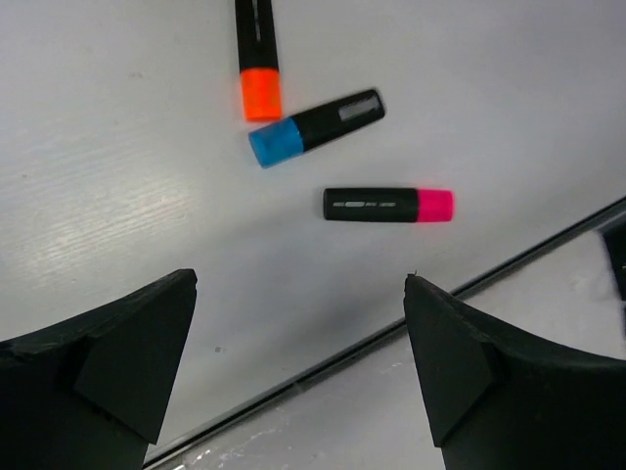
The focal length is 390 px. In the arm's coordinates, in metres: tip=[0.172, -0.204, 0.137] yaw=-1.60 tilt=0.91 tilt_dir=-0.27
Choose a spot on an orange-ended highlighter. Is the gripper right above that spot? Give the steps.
Orange-ended highlighter: pixel (255, 17)
Going straight down, the gripper lands at: (252, 260)
Error right in the picture ≈ -0.001 m
Error up in the picture ≈ 0.165 m
Picture right, in the arm's axes = (cos(yaw), sin(yaw)) = (cos(-1.60), sin(-1.60)) = (-0.029, -1.000)
Picture up, in the arm's axes = (-sin(yaw), cos(yaw)) = (1.000, -0.029)
Move = error right * picture right + error up * picture up = -0.001 * (-0.029, -1.000) + 0.165 * (1.000, -0.029) = (0.165, -0.004) m
Goal = tip + move = (0.172, -0.204) + (0.165, -0.004) = (0.337, -0.208) m
Distance to move = sqrt(0.165^2 + (-0.004)^2) = 0.165 m
Lined up (within 0.02 m)? 0.165 >= 0.02, so no
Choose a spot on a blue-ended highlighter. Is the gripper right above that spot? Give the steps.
Blue-ended highlighter: pixel (286, 139)
Going straight down, the gripper lands at: (252, 260)
Error right in the picture ≈ 0.021 m
Error up in the picture ≈ 0.084 m
Picture right, in the arm's axes = (cos(yaw), sin(yaw)) = (cos(-1.60), sin(-1.60)) = (-0.029, -1.000)
Picture up, in the arm's axes = (-sin(yaw), cos(yaw)) = (1.000, -0.029)
Move = error right * picture right + error up * picture up = 0.021 * (-0.029, -1.000) + 0.084 * (1.000, -0.029) = (0.083, -0.023) m
Goal = tip + move = (0.172, -0.204) + (0.083, -0.023) = (0.255, -0.227) m
Distance to move = sqrt(0.083^2 + (-0.023)^2) = 0.086 m
Lined up (within 0.02 m)? 0.086 >= 0.02, so no
